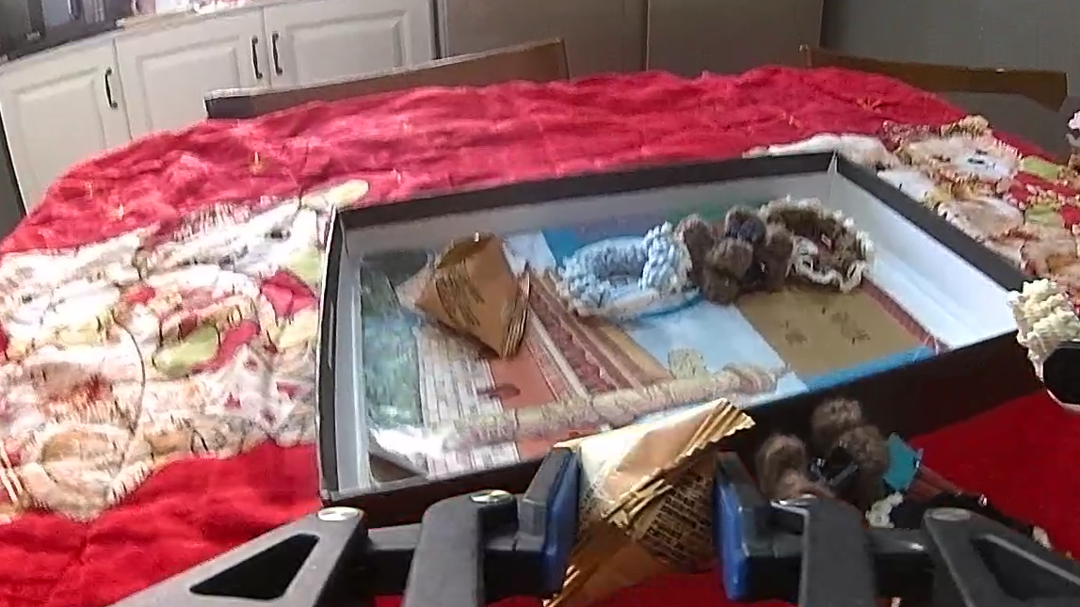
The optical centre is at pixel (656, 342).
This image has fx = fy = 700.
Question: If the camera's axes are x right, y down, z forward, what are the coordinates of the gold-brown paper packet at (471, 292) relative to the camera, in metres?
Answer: [-0.075, -0.002, 0.300]

